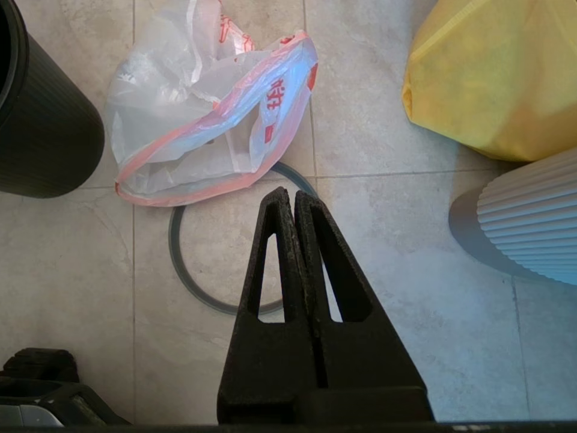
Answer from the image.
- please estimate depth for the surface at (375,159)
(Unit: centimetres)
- Around 65.5cm.
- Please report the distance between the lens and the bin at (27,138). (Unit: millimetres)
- About 432mm from the camera.
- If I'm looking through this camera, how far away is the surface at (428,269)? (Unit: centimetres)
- The surface at (428,269) sits about 63.6cm away.
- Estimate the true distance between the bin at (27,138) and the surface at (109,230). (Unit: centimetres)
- About 22.3cm, straight-line.
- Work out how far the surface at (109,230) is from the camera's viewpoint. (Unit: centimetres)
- I'd say 62.3cm.
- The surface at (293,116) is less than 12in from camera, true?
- nope
